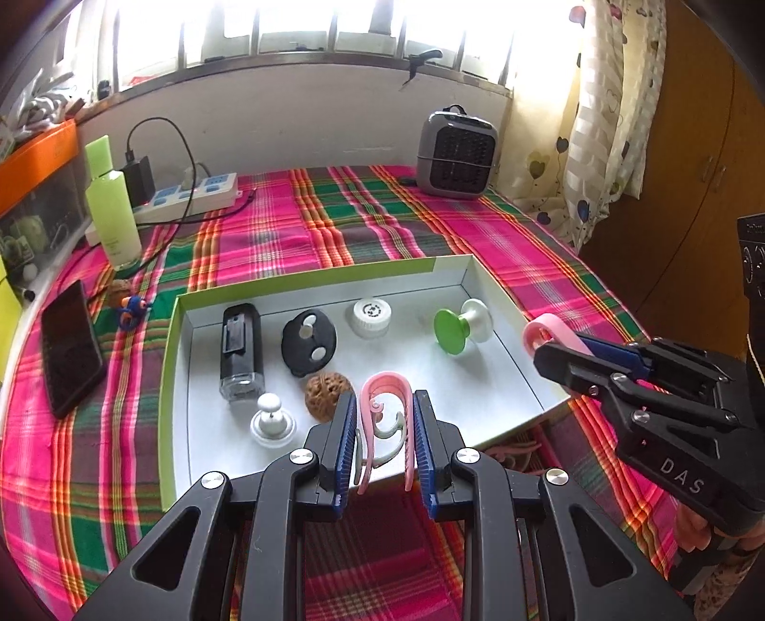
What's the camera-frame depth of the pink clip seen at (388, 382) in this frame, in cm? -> 11.8
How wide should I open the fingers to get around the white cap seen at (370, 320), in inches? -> 1.1
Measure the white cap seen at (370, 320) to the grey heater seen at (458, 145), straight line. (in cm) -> 30.9
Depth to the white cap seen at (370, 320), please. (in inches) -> 7.8
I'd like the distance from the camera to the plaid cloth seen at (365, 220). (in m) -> 0.325
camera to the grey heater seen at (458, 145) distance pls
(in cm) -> 34.6
